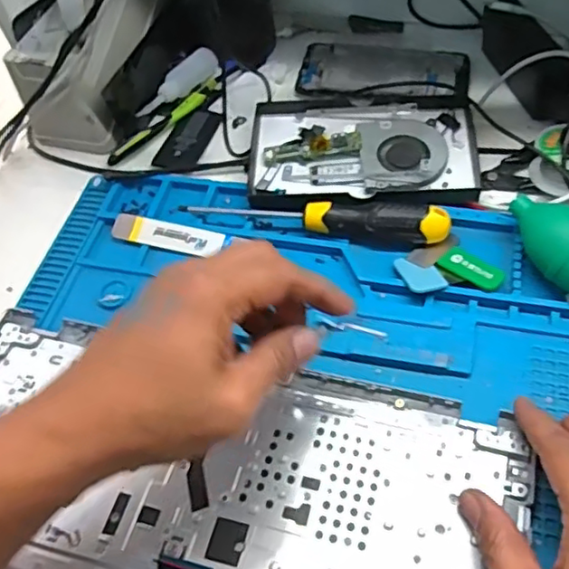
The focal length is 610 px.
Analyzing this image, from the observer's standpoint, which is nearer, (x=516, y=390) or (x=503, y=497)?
(x=503, y=497)

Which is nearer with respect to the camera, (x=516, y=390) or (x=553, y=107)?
(x=516, y=390)

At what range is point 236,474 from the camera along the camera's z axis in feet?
1.209

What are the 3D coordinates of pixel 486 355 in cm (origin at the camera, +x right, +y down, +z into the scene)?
(13.2, 4.7, 39.2)

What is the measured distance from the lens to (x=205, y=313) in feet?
0.929

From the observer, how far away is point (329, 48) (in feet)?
1.917

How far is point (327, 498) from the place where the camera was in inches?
13.96

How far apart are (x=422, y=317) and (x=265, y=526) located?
166 mm

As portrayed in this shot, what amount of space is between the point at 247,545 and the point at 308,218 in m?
0.223

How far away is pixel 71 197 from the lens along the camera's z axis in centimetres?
52.1

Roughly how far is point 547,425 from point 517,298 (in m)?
0.111

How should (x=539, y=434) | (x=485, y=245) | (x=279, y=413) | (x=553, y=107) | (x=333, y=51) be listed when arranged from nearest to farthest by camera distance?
(x=539, y=434), (x=279, y=413), (x=485, y=245), (x=553, y=107), (x=333, y=51)

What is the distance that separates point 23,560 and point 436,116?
0.428 meters

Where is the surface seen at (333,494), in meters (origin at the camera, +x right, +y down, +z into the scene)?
(0.029, 0.121, 0.355)

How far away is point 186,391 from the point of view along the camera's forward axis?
0.900 feet

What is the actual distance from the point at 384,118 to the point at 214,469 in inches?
12.06

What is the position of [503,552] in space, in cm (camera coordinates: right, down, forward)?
(10.6, 13.0, 29.4)

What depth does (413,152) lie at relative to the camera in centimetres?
47.6

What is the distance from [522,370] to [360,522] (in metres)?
0.141

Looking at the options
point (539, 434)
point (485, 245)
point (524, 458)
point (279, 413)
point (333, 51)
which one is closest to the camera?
point (539, 434)

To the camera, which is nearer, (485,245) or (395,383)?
(395,383)

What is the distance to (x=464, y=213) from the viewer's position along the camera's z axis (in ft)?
1.462

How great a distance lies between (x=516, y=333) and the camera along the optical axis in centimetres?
40.0
